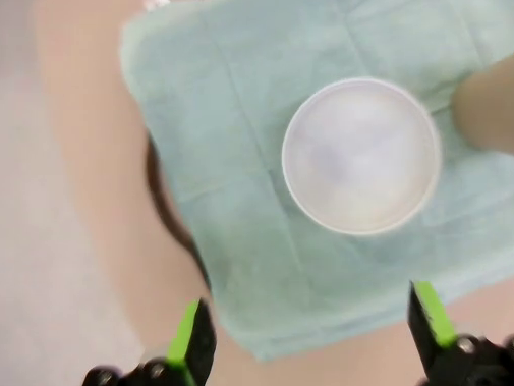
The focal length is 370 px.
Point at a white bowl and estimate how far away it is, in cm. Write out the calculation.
Pixel: (362, 158)
Endpoints: (361, 77), (361, 234)
Apparent size = 234 - 77 = 157 px
True size ≈ 13.4 cm
Distance from the camera = focal length * true size / apparent size = 370 * 13.4 / 157 = 31.6 cm
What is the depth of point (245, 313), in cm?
33.9
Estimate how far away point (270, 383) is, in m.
0.356
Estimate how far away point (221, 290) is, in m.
0.335
